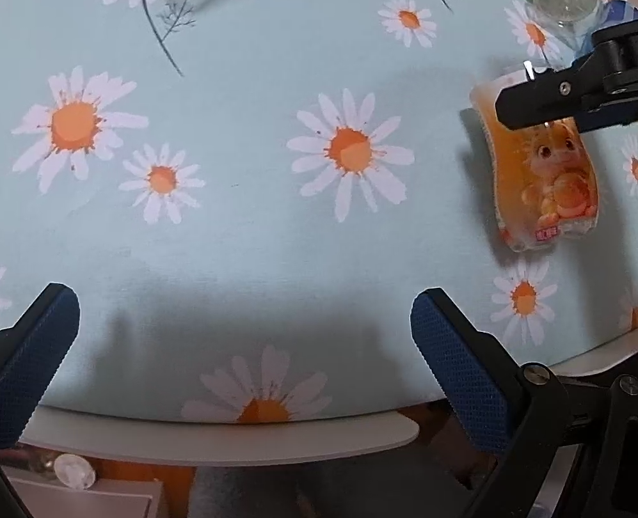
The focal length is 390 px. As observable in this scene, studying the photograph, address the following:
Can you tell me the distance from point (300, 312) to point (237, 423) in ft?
0.184

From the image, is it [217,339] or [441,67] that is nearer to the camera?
[217,339]

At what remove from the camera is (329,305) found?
175 millimetres

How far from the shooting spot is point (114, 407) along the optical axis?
0.145m

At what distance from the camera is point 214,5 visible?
0.174 m

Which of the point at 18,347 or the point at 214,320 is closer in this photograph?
the point at 18,347

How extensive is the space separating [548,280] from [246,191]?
18.6cm

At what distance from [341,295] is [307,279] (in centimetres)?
1.7

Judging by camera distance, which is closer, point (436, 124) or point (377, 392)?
point (377, 392)

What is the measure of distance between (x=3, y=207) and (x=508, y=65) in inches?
12.30

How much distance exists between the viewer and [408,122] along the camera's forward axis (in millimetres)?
197

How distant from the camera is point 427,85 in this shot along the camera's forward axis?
204 millimetres

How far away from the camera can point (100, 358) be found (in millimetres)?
146

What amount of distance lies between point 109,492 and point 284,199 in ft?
2.987

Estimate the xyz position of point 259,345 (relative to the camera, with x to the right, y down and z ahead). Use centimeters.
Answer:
(-2.4, 3.7, 16.5)

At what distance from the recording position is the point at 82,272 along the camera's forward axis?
14.7 centimetres

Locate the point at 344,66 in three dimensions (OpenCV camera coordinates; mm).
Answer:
(16, -100, 191)

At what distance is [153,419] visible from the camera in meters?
0.149

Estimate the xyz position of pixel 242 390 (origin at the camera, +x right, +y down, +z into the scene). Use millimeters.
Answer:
(-30, 57, 161)

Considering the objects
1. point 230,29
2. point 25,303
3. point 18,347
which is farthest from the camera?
point 230,29

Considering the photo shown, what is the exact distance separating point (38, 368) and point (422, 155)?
7.48 inches

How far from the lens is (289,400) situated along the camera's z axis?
165 millimetres

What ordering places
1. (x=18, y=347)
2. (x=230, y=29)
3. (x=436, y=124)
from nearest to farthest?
(x=18, y=347) → (x=230, y=29) → (x=436, y=124)
